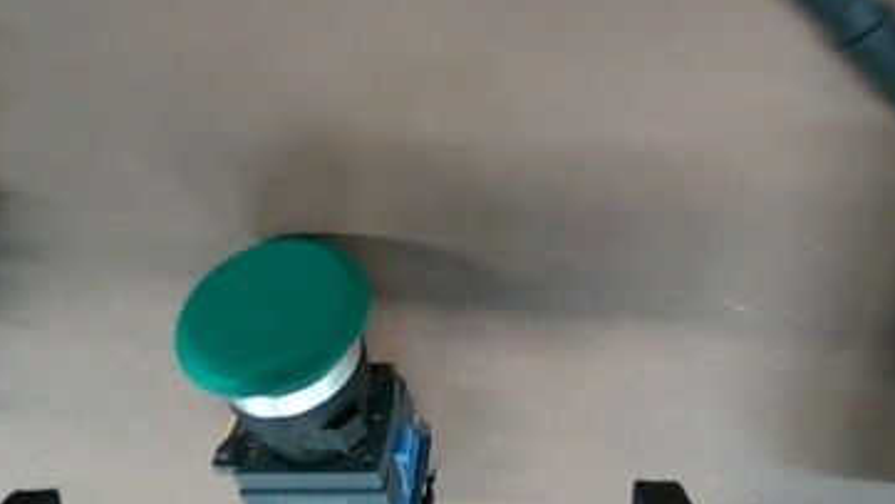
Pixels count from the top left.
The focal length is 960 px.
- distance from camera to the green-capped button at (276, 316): 18 cm
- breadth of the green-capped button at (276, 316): 4 cm
